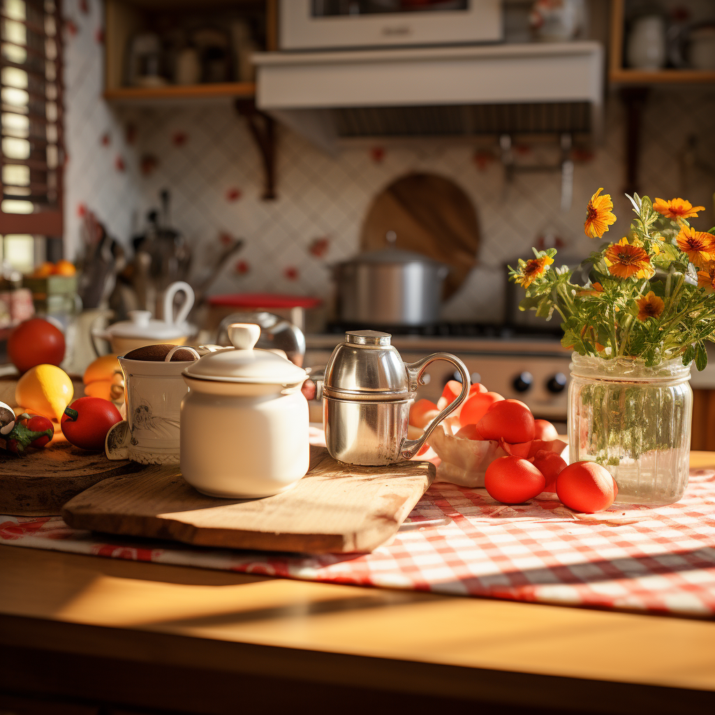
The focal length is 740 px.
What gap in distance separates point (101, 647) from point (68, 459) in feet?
1.22

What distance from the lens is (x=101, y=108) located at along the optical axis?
2809mm

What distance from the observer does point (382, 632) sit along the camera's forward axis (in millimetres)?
561

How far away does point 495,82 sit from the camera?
7.32 feet

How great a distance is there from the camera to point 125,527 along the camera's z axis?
0.71m

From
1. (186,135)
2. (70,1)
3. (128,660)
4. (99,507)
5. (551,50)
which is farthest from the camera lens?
(186,135)

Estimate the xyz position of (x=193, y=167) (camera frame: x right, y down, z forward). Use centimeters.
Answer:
(-67, -78, 305)

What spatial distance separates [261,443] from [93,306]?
185cm

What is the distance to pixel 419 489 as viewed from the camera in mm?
799

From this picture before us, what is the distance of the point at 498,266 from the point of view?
282 centimetres

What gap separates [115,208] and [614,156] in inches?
75.3

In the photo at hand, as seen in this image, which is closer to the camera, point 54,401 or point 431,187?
point 54,401

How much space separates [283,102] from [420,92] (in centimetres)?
44

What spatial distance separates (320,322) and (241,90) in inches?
33.6

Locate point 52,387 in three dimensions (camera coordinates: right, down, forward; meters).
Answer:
(-0.44, 0.04, 1.08)

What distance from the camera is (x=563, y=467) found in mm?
898

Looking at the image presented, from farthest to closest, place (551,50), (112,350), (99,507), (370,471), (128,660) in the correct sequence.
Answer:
(551,50), (112,350), (370,471), (99,507), (128,660)

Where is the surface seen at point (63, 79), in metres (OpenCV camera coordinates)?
(-1.01, -0.95, 2.54)

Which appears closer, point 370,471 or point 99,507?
point 99,507

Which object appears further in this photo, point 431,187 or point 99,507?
point 431,187

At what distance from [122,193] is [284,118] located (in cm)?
87

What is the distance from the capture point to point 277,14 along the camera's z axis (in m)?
2.49

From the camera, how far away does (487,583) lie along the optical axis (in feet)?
2.07
